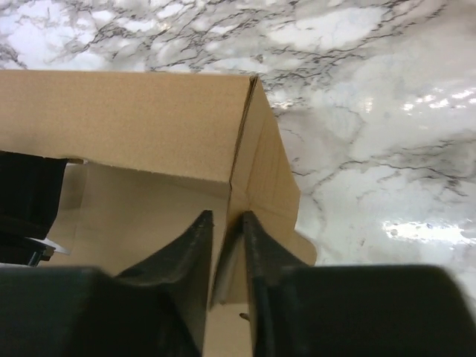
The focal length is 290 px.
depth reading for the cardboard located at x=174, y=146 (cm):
12.7
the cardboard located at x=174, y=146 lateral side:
left
